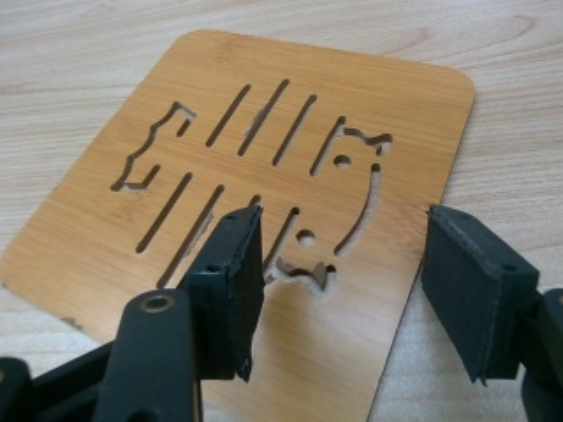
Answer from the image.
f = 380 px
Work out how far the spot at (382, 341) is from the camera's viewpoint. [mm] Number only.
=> 103
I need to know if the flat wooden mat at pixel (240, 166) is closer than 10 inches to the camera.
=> yep
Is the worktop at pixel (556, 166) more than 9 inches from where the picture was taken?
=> nope
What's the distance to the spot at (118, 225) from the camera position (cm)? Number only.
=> 14.6
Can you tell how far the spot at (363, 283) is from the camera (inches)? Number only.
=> 4.5
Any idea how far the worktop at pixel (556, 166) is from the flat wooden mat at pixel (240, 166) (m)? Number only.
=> 0.109
